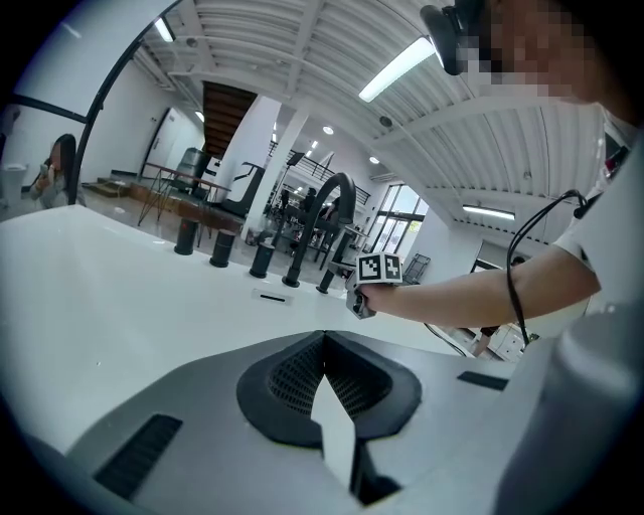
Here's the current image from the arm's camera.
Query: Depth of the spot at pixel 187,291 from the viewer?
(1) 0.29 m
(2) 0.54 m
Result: 1
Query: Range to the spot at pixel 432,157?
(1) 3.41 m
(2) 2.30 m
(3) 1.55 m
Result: 2
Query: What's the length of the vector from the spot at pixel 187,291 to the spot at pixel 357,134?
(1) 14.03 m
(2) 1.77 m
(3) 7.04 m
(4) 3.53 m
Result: 4
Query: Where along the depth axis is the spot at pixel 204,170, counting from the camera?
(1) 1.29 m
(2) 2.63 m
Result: 2
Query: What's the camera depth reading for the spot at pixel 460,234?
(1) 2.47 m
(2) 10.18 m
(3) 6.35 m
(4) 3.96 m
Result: 4
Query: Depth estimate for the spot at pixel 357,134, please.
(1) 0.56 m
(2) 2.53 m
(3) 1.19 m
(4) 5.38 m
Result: 2
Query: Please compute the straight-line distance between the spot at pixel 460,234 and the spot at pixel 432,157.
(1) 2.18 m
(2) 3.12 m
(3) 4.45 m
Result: 2
